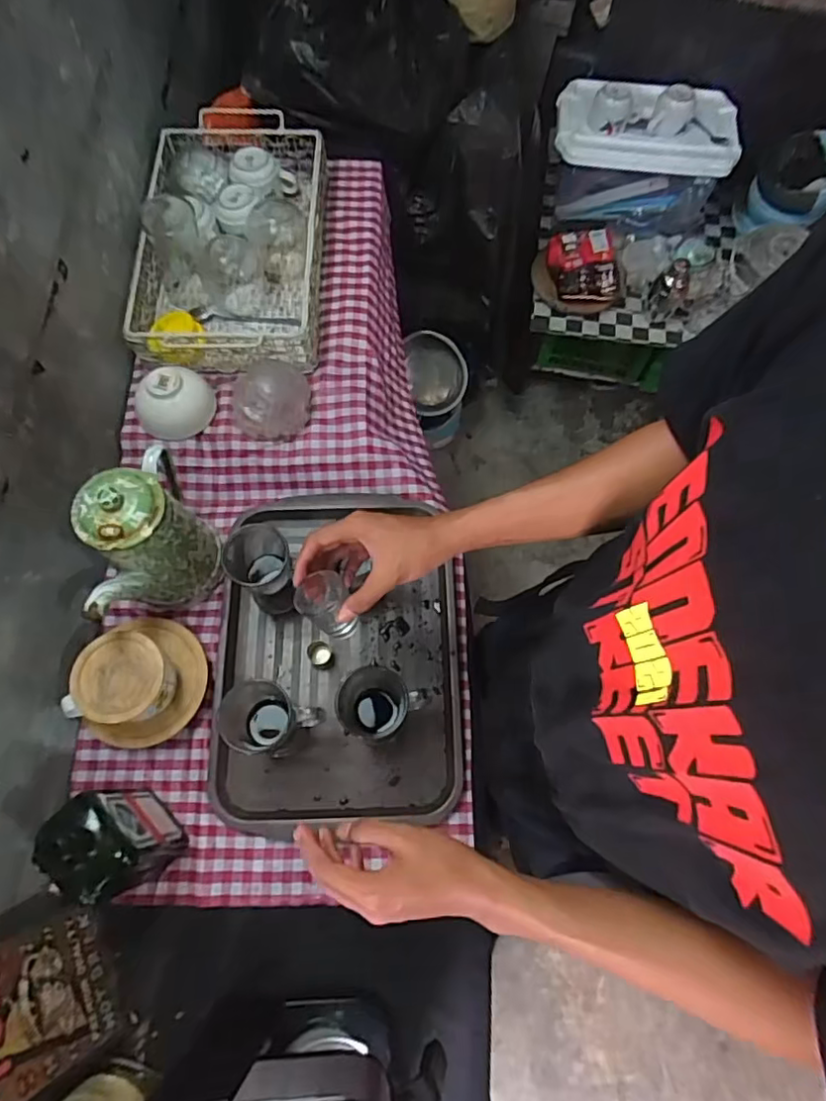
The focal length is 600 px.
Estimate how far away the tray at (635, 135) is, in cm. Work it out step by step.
Edges: (556, 122), (739, 135)
True size ≈ 40.1 cm
Size in the image = sqrt((739 - 556)^2 + (135 - 122)^2) = 183 px
Depth = focal length * true size / size in the image = 600 * 40.1 / 183 = 131.5 cm
